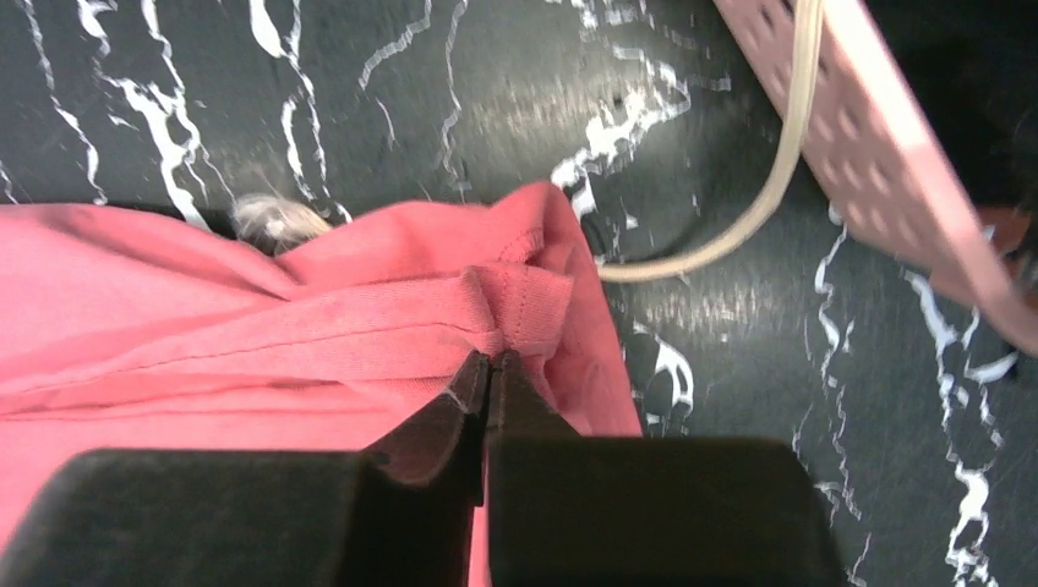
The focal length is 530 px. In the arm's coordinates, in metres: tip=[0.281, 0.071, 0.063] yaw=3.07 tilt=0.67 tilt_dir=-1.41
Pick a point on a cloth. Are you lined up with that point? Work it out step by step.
Cloth: at (185, 343)
Spot straight below the gripper: (521, 316)
Gap right in the image ≈ -0.118 m
Gap up in the image ≈ -0.006 m
Image right, in the arm's axes = (cos(yaw), sin(yaw)) = (cos(3.07), sin(3.07)) = (-0.997, 0.072)
Image up, in the arm's axes = (-sin(yaw), cos(yaw)) = (-0.072, -0.997)
Move = gap right * image right + gap up * image up = -0.118 * (-0.997, 0.072) + (-0.006) * (-0.072, -0.997) = (0.118, -0.003) m
Target = tip + move = (0.281, 0.071) + (0.118, -0.003) = (0.399, 0.068) m
Distance to move = sqrt(0.118^2 + (-0.003)^2) = 0.118 m
Lined up (within 0.02 m)? 0.118 >= 0.02, so no
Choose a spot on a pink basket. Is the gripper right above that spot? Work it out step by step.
Pink basket: at (945, 243)
Spot straight below the gripper: (521, 316)
Gap right in the image ≈ 0.096 m
Gap up in the image ≈ 0.038 m
Image right, in the arm's axes = (cos(yaw), sin(yaw)) = (cos(3.07), sin(3.07)) = (-0.997, 0.072)
Image up, in the arm's axes = (-sin(yaw), cos(yaw)) = (-0.072, -0.997)
Move = gap right * image right + gap up * image up = 0.096 * (-0.997, 0.072) + 0.038 * (-0.072, -0.997) = (-0.098, -0.031) m
Target = tip + move = (0.281, 0.071) + (-0.098, -0.031) = (0.183, 0.040) m
Distance to move = sqrt((-0.098)^2 + (-0.031)^2) = 0.103 m
Lined up (within 0.02 m)? 0.103 >= 0.02, so no
